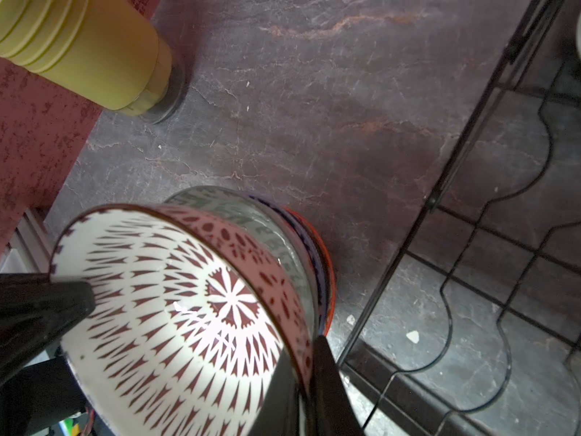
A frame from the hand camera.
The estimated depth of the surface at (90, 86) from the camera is 26.2 cm.
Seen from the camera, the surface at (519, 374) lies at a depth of 15.7 cm.
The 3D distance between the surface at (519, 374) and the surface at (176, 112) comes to 41.5 cm.
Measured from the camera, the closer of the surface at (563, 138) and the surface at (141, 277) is the surface at (141, 277).
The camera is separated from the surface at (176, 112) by 32.9 cm.
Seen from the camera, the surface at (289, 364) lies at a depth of 8.0 cm.
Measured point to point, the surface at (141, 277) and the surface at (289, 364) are 8.9 cm apart.
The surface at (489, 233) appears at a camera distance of 17.2 cm.
